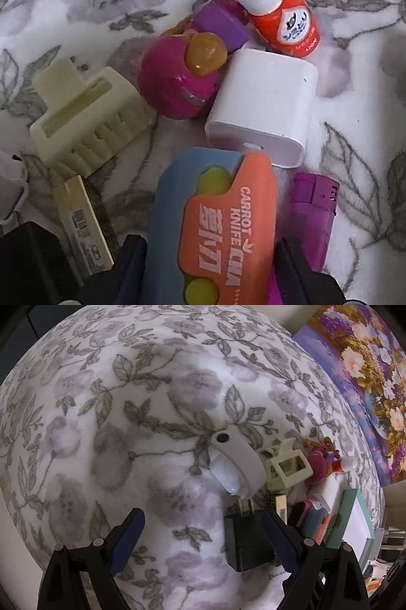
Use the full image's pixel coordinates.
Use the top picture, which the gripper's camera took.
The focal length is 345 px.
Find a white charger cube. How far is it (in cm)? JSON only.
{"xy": [263, 105], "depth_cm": 13.7}
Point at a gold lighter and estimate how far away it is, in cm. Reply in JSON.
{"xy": [84, 223], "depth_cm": 12.9}
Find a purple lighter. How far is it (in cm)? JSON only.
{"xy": [313, 227], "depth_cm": 13.1}
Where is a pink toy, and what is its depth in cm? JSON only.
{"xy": [179, 78], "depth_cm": 14.0}
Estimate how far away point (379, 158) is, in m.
0.149
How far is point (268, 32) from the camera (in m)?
0.149
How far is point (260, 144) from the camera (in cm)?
14.0
